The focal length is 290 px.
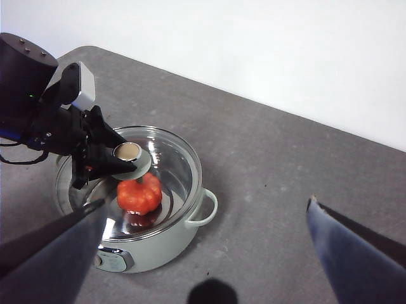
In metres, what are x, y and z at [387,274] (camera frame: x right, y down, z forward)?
(0.051, 0.036, 0.082)

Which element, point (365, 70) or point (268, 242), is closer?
point (268, 242)

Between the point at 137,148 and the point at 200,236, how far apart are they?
0.228 meters

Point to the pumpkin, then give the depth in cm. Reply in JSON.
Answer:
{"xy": [140, 194], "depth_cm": 49.3}

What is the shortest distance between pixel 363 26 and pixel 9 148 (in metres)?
0.851

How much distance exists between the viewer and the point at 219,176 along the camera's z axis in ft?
2.185

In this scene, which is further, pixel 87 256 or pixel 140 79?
pixel 140 79

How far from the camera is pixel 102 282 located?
0.493 meters

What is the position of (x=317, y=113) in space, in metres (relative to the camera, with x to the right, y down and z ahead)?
(0.310, -0.106, 0.812)

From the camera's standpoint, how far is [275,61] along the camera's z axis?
0.769 metres

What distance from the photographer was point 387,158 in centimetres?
73.8

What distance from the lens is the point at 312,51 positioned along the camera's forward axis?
707 millimetres

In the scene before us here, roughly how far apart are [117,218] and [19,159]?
311 mm

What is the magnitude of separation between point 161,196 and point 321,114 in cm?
53.0

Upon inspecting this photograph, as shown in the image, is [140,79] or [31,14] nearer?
[140,79]

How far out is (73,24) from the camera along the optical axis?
101.0cm

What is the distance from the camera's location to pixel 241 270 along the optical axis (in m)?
0.522

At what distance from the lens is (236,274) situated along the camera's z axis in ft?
1.697
